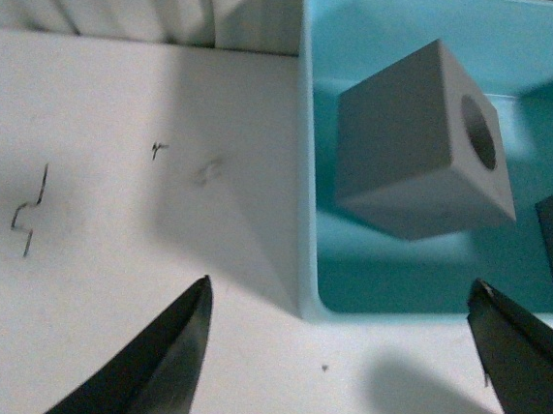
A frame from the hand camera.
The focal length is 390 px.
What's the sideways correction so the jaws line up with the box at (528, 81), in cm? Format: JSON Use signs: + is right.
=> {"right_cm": 21.7}
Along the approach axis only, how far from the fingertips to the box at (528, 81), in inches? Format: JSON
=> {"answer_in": 11.9}
